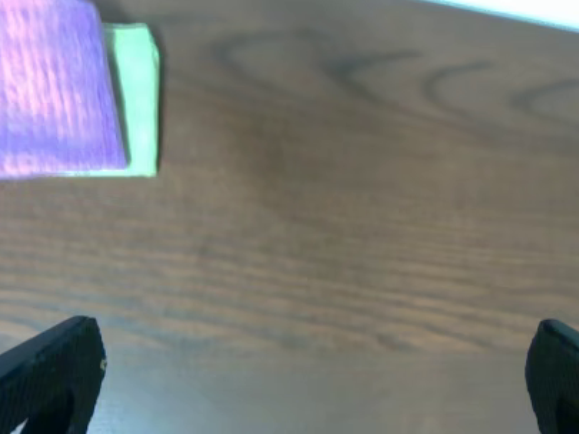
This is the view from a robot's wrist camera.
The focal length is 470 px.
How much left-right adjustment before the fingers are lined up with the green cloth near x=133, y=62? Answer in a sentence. The left-right offset of the green cloth near x=133, y=62 with respect to the end effector is 13.7 cm left.
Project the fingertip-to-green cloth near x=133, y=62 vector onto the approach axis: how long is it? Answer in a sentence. Projected onto the approach axis, the distance from the fingertips to the green cloth near x=133, y=62 comes to 28.9 cm.
